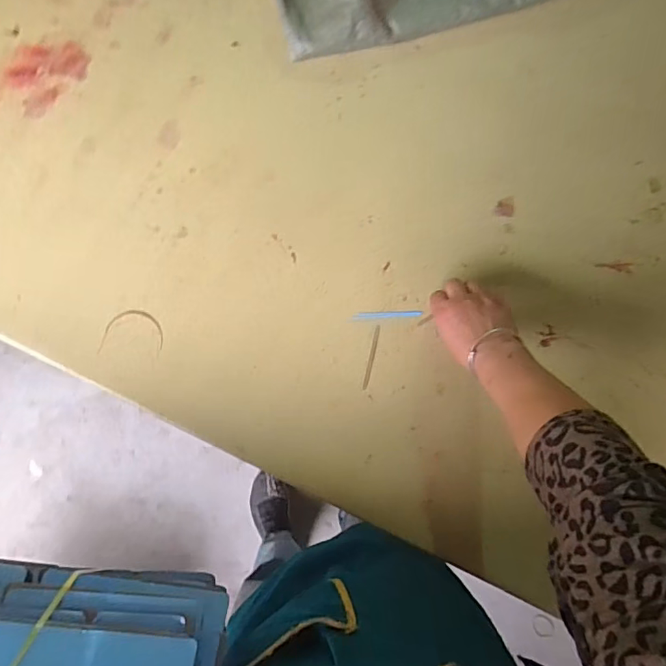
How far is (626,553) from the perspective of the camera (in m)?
0.276

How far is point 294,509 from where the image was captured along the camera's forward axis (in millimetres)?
1373

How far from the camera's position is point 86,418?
133.4 cm

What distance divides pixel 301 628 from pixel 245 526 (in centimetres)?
86.6

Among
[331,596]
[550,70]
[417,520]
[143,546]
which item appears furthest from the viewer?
[143,546]

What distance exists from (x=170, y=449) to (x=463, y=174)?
1047 mm

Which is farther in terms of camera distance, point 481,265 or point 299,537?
point 299,537

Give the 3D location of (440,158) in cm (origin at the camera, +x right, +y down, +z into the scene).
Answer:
(15.4, -24.9, 70.8)

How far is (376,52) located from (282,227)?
284 mm

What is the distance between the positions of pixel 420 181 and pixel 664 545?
0.543 metres

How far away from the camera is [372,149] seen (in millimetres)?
701

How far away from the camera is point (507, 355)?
51.8cm

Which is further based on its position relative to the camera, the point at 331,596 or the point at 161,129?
the point at 161,129

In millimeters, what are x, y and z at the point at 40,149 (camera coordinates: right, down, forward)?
(-407, -256, 693)

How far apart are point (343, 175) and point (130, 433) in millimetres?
981

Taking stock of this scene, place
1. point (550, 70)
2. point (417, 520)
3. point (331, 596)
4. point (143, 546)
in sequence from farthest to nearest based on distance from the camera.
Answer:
point (143, 546)
point (550, 70)
point (417, 520)
point (331, 596)

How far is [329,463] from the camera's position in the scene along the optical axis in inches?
26.18

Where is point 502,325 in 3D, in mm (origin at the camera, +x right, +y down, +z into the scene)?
(197, -8, 577)

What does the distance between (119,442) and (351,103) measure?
106.9 centimetres

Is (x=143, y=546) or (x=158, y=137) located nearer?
(x=158, y=137)

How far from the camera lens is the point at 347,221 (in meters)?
0.684

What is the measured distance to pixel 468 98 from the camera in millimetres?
722

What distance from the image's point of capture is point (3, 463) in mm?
1311
